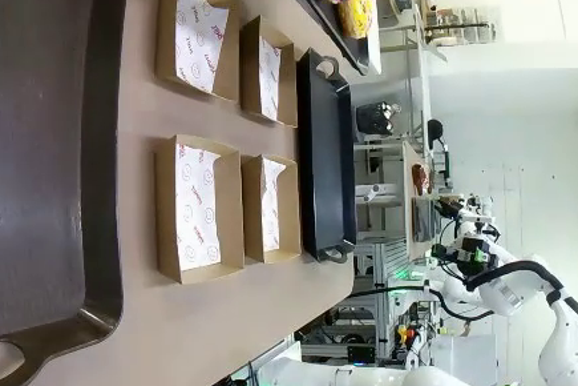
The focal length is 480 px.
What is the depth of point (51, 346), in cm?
28.4
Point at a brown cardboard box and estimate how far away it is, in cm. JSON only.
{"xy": [227, 212], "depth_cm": 56.4}
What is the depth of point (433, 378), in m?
0.947
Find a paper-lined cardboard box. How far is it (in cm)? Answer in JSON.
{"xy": [198, 8], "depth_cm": 50.3}
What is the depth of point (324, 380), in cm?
101.3
